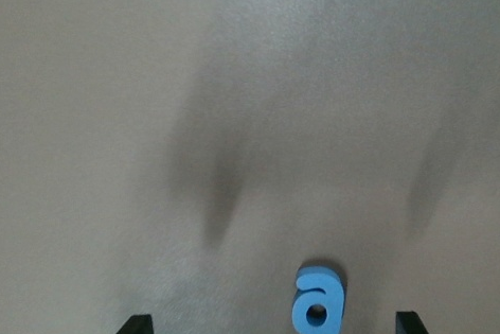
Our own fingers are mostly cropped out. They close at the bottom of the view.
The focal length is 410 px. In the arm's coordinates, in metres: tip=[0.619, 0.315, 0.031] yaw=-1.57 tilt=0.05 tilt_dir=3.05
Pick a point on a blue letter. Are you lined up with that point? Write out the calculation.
Blue letter: at (320, 295)
Going straight down, the gripper lands at: (280, 282)
Offset right in the picture ≈ 0.019 m
Offset up in the picture ≈ -0.004 m
Picture right, in the arm's axes = (cos(yaw), sin(yaw)) = (cos(-1.57), sin(-1.57)) = (0.001, -1.000)
Picture up, in the arm's axes = (-sin(yaw), cos(yaw)) = (1.000, 0.001)
Move = offset right * picture right + offset up * picture up = 0.019 * (0.001, -1.000) + (-0.004) * (1.000, 0.001) = (-0.004, -0.019) m
Target = tip + move = (0.619, 0.315) + (-0.004, -0.019) = (0.615, 0.296) m
Distance to move = sqrt((-0.004)^2 + (-0.019)^2) = 0.019 m
Lined up (within 0.02 m)? 0.019 < 0.02, so yes
